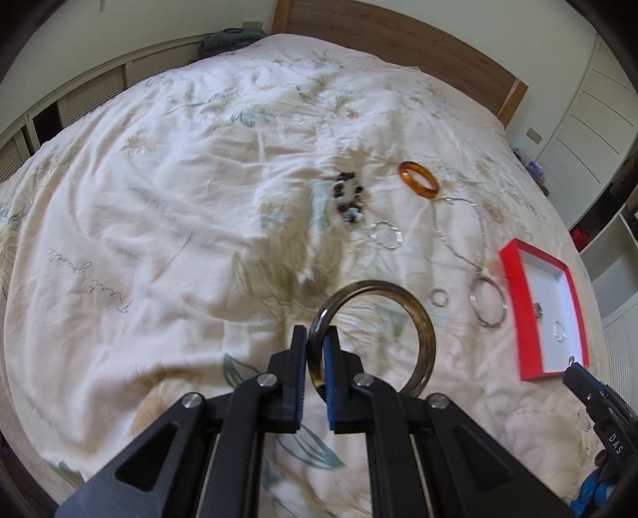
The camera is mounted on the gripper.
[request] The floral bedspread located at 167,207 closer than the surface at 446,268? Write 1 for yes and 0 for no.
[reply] 1
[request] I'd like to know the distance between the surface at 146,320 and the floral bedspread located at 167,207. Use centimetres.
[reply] 11.2 centimetres.
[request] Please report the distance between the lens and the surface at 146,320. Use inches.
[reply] 5.8 inches.
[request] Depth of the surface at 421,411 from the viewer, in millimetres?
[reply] 64 millimetres.
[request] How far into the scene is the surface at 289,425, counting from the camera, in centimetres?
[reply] 6.6 centimetres.
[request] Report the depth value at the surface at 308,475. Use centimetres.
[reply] 12.0 centimetres.
